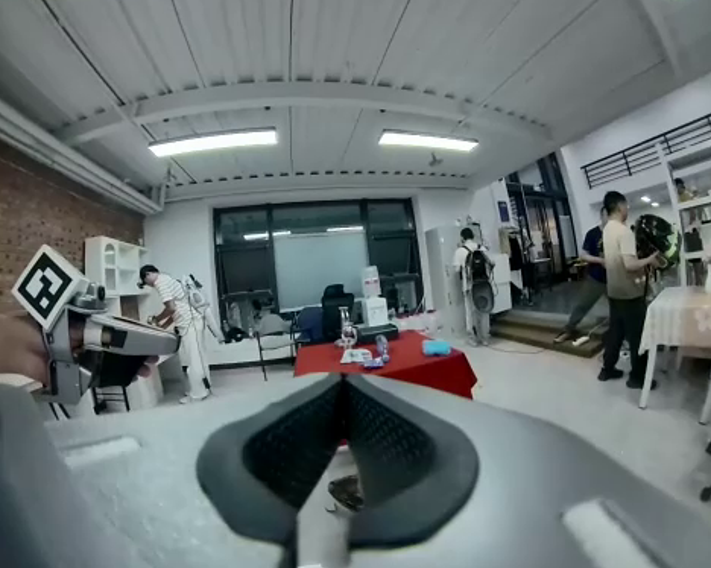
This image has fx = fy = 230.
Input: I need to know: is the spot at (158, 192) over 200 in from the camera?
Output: no
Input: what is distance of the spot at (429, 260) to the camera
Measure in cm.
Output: around 391.8 cm
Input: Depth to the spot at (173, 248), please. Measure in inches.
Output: around 115.0 in
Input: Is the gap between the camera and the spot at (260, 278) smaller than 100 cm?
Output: no
